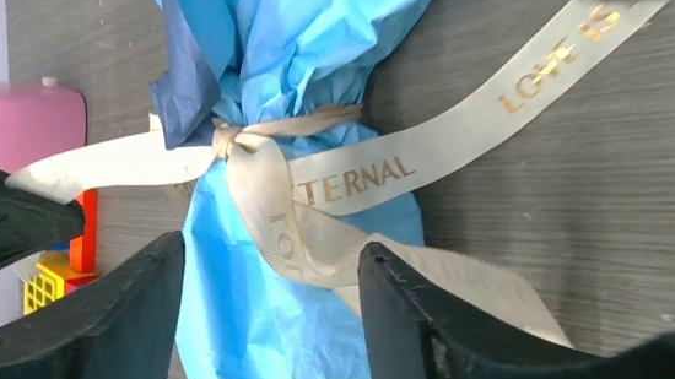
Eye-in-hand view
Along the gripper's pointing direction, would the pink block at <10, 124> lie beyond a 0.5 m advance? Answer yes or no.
No.
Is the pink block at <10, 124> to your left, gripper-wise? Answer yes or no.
Yes.
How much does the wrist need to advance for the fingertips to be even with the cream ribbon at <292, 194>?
Approx. 1.8 in.
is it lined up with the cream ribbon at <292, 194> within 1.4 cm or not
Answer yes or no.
No.
